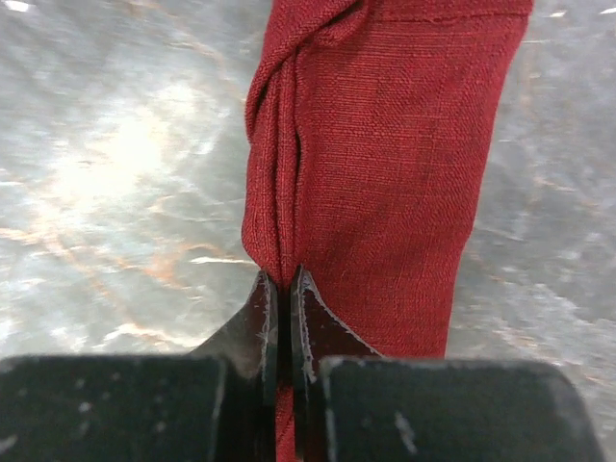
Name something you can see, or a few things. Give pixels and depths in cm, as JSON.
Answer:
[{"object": "napkin", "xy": [386, 143], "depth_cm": 15.4}]

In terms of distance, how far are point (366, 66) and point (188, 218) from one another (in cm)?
8.6

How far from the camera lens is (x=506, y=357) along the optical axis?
17.6cm

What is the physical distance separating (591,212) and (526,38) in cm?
7.3

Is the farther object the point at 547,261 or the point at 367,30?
the point at 547,261

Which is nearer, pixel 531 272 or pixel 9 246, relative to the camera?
pixel 9 246

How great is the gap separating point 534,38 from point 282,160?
0.11 meters

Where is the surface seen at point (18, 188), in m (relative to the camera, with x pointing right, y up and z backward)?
(-0.107, 0.016, -0.149)

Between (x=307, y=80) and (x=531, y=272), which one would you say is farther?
(x=531, y=272)

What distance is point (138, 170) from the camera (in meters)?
0.15

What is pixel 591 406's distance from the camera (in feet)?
0.60

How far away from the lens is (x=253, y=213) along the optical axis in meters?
0.14

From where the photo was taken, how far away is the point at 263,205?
138 mm

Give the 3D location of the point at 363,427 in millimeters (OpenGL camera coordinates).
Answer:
(4, -15, -31)

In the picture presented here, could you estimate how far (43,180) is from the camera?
0.489 feet

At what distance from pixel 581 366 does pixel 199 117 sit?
187 millimetres

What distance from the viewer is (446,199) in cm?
15.8

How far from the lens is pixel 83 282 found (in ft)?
0.51
